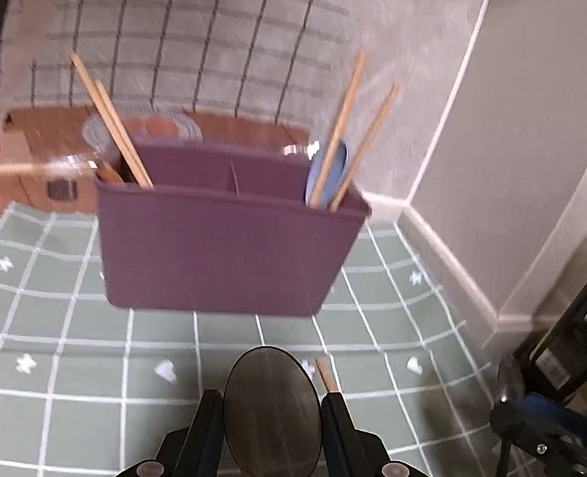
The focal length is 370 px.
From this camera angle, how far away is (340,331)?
0.299 meters

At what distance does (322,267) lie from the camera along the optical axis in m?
0.273

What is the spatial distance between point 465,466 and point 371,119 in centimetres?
33.8

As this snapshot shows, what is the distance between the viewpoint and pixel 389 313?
0.333 meters

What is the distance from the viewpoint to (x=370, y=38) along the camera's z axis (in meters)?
0.323

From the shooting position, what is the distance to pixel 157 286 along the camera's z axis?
25.1 cm

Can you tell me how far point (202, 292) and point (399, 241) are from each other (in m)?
0.241

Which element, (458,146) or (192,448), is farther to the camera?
(458,146)

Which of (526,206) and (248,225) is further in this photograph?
(526,206)

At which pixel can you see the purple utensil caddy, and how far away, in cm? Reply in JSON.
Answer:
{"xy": [228, 248], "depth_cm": 24.4}

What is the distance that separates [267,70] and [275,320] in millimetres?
230

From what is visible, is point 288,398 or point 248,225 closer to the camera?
point 288,398

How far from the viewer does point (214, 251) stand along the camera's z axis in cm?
24.3

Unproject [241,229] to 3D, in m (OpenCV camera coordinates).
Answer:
(-0.034, -0.006, 0.236)

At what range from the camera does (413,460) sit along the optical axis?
0.683 feet

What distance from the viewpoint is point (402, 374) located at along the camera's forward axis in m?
0.273

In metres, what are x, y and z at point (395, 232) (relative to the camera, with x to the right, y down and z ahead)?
(0.119, -0.010, 0.421)

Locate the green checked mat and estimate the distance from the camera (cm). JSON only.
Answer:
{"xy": [32, 409], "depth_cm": 16.1}

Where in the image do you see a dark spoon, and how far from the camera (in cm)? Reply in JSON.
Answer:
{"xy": [273, 415], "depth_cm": 11.4}

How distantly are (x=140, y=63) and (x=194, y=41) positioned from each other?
52 millimetres
